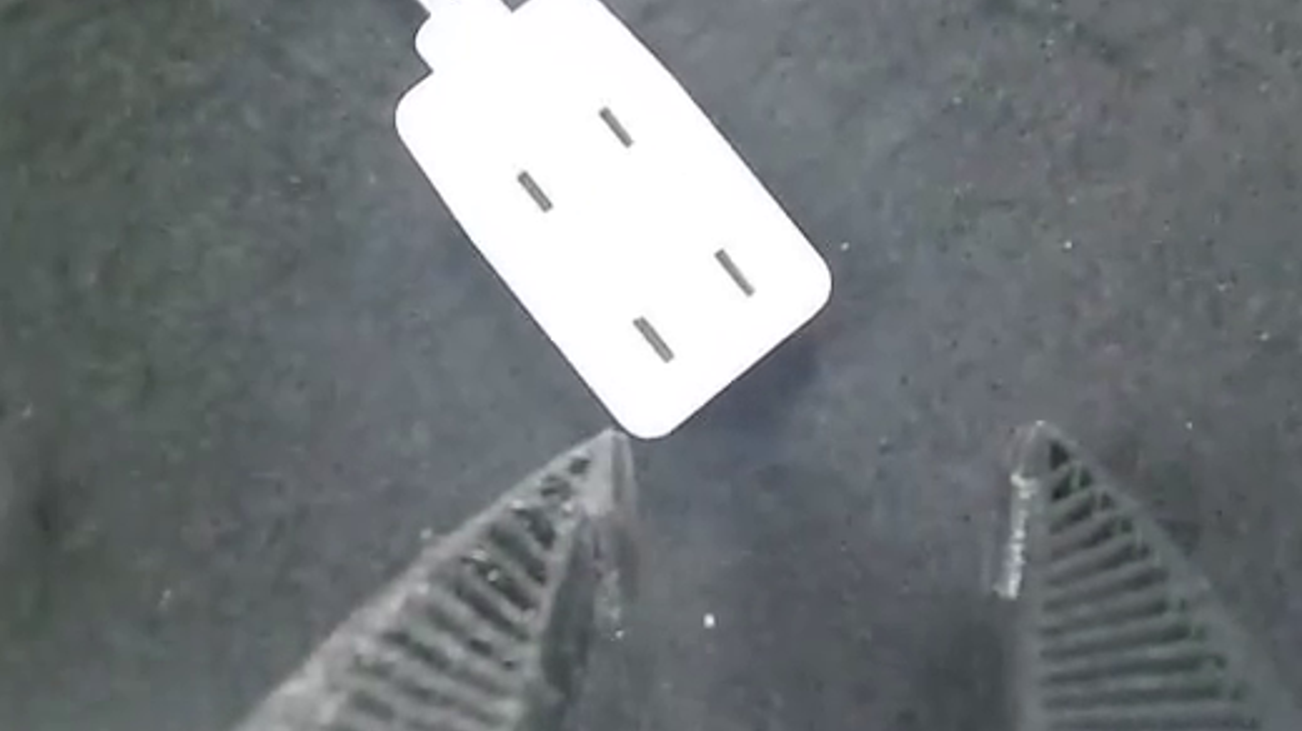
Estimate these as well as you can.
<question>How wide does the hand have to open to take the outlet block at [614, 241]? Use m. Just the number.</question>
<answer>0.030</answer>
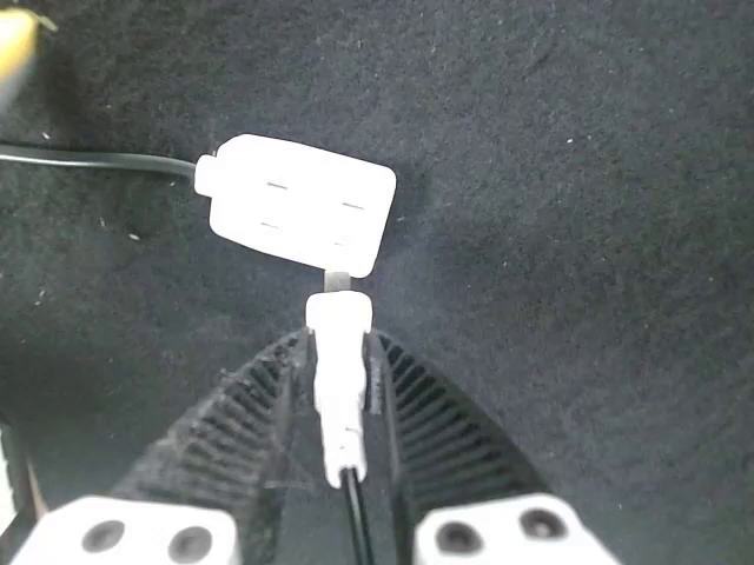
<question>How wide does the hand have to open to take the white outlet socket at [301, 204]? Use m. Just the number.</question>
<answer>0.033</answer>
